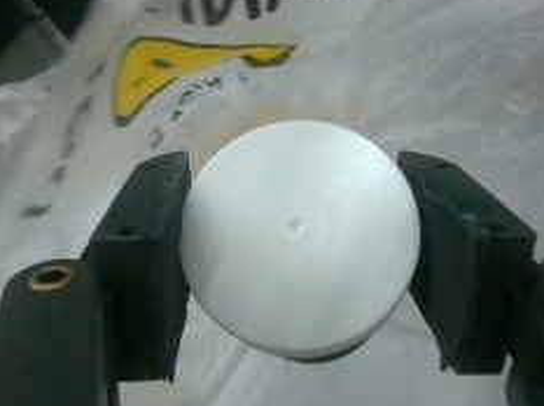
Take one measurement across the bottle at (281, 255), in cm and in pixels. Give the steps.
Physical size ~ 4.5 cm
Endpoints: (216, 321), (384, 153)
Size in the image = sqrt((384 - 216)**2 + (321 - 153)**2) = 238 px
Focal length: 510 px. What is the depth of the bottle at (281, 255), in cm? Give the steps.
Distance from the camera = focal length * physical size / size in the image = 510 * 4.5 / 238 = 9.6 cm
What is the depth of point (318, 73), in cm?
31.5
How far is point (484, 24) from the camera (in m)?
0.285
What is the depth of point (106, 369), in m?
0.067
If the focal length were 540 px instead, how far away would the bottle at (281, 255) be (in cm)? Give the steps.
Distance from the camera = focal length * physical size / size in the image = 540 * 4.5 / 238 = 10.2 cm
